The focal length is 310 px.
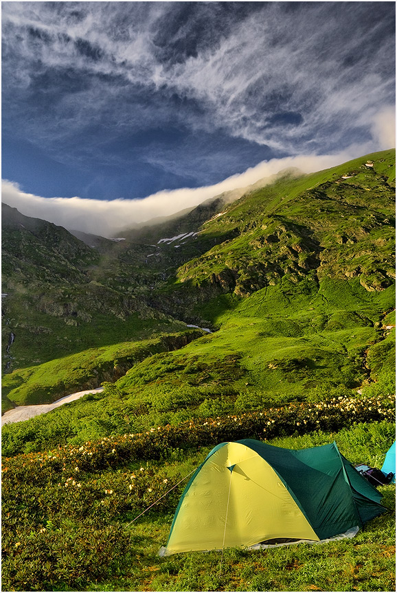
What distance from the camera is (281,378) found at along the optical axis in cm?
4556

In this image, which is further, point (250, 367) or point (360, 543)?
point (250, 367)

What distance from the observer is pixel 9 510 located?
12.9m

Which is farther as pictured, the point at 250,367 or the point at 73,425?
the point at 250,367

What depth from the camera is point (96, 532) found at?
1029cm

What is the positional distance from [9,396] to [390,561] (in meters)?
71.8

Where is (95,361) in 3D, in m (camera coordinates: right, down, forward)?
(-24.67, 15.49, 74.50)

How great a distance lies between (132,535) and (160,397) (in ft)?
77.4

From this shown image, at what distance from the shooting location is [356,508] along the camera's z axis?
38.2 ft

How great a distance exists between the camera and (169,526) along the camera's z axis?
12453mm

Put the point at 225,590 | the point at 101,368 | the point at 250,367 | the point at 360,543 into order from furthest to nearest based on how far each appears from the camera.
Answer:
the point at 101,368
the point at 250,367
the point at 360,543
the point at 225,590

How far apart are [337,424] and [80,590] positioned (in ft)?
64.1

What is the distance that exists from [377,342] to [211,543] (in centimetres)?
6257

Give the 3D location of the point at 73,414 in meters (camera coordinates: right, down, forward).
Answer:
(-12.97, 12.19, 32.31)

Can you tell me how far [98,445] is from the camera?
60.4ft

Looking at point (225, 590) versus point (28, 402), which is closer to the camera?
point (225, 590)

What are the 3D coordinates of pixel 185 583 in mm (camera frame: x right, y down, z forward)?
(-384, 8250, 8961)

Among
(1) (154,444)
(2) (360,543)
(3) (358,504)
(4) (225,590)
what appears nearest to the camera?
(4) (225,590)

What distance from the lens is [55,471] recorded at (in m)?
16.1

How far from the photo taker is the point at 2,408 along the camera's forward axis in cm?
5512

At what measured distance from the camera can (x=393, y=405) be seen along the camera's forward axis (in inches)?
979

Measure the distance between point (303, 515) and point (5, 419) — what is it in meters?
49.7

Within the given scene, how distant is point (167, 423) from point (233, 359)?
33228 mm
